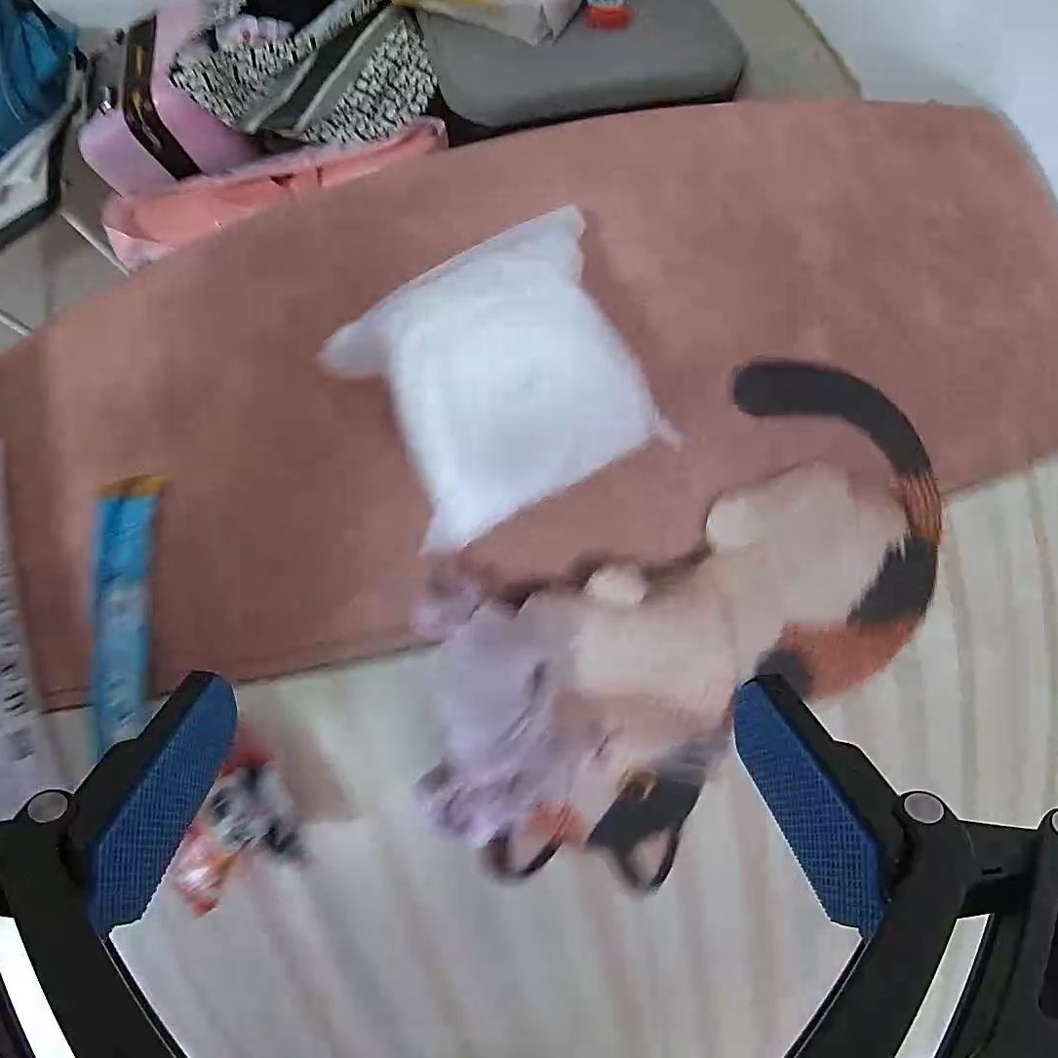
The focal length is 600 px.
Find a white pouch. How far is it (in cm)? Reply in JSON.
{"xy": [508, 388], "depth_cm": 23.0}
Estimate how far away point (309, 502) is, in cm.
28.8
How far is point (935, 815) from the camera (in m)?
0.06
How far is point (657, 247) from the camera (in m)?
0.28
